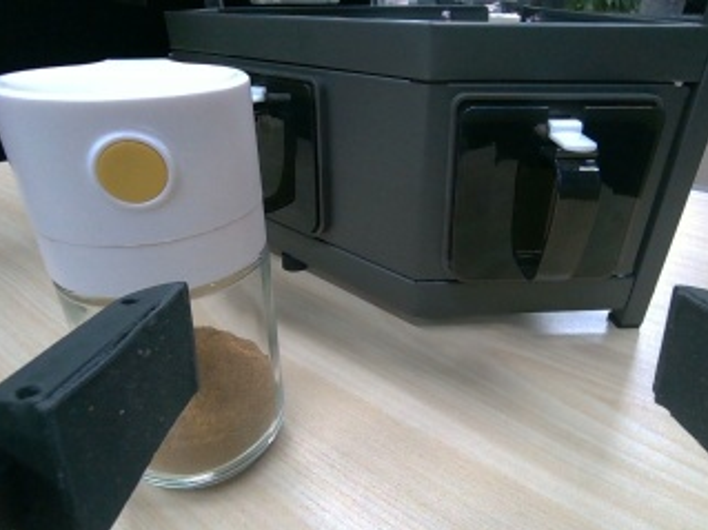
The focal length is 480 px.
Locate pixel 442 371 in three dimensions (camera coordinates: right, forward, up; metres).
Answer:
(0.024, 0.127, -0.028)

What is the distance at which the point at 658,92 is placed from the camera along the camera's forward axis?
10.9 centimetres

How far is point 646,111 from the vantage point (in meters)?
0.11

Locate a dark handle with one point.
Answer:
(562, 194)

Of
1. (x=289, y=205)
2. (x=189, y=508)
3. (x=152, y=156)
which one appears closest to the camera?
(x=152, y=156)

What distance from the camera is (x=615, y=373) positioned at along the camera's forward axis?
0.13 m

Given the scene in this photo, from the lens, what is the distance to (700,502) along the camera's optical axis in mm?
92

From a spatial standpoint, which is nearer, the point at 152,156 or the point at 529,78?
the point at 152,156

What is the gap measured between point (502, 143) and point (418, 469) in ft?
0.24

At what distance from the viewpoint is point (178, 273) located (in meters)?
0.07

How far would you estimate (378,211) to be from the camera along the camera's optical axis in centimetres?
13.3

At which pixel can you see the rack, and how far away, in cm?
(442, 156), 11.3 cm

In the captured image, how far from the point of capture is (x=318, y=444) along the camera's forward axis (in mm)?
105

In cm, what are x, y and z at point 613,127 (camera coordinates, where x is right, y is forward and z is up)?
(5.9, 10.7, 3.2)

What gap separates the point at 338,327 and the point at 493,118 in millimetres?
74

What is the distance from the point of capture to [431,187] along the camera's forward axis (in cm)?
11.6

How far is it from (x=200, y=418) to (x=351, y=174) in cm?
7.6

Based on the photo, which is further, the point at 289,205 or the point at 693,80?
the point at 289,205

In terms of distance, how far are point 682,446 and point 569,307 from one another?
4.6cm
